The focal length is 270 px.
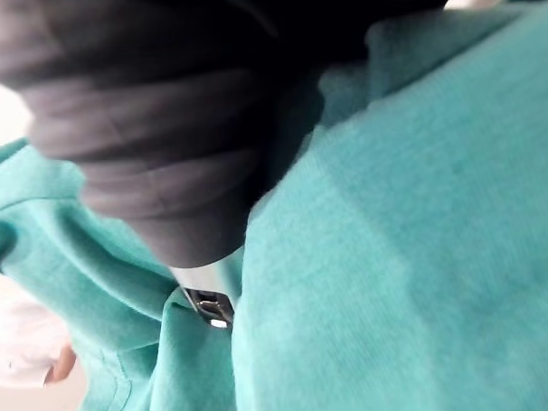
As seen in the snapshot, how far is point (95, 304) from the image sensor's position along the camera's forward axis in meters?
0.097

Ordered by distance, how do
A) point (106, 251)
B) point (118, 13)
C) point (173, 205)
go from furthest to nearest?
point (106, 251)
point (173, 205)
point (118, 13)

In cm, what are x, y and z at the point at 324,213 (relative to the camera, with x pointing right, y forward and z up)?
(1.0, 5.3, -0.2)

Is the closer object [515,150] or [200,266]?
[515,150]

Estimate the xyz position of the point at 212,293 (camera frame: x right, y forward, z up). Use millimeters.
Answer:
(-17, 75, -24)

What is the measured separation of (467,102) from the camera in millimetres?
45

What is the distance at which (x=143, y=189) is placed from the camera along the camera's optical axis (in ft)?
0.171

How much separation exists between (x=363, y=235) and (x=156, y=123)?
4.0 cm

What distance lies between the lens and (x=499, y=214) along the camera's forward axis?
0.045 meters

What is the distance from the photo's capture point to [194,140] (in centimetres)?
4.8

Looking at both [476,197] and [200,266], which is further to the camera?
[200,266]

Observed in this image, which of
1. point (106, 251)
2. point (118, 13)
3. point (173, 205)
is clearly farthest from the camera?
point (106, 251)

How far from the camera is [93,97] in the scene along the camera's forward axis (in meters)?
0.040

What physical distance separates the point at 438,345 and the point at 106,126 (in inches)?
2.60

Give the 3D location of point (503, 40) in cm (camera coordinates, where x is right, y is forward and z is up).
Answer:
(3.5, 4.2, 2.5)

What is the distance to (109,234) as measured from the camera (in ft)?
0.275

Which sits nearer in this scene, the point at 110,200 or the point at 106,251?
the point at 110,200

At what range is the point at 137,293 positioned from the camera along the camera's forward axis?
91mm

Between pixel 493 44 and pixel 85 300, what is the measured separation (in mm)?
128

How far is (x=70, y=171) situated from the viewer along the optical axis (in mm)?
79

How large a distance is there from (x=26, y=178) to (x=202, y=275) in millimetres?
61

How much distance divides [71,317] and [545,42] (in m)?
0.140

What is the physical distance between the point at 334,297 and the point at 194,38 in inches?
1.90
